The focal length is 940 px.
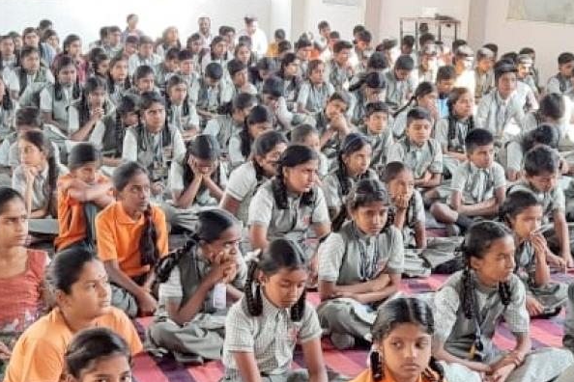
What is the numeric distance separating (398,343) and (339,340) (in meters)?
1.27

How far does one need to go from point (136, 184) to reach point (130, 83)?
159 inches

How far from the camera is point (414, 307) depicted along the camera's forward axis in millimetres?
2207

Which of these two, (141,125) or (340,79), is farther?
(340,79)

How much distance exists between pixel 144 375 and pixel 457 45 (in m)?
6.24

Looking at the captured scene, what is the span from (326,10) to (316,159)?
30.4ft

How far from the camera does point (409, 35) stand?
32.5ft

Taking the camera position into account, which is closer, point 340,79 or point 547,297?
point 547,297

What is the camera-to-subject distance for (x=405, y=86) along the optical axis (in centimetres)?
745

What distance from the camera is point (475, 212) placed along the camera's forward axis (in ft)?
15.8

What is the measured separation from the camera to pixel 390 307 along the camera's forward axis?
223 centimetres

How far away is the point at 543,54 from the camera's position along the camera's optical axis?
9161 millimetres

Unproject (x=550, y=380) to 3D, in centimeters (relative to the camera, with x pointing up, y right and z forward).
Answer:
(-61, 84, 302)

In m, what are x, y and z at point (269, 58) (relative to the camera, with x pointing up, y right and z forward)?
(1.15, -0.15, 8.09)

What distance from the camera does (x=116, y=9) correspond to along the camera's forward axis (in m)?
12.6

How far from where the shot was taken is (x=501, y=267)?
286cm

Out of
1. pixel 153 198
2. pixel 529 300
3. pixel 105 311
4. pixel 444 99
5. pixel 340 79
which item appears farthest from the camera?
pixel 340 79

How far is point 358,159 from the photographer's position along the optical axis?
4291 mm

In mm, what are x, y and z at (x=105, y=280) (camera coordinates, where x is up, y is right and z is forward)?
(-230, -466, 2414)

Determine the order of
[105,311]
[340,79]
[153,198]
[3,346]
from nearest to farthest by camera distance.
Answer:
[105,311], [3,346], [153,198], [340,79]

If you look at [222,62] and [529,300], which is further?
[222,62]

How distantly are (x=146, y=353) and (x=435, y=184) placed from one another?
7.92 feet

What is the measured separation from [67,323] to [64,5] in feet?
34.5
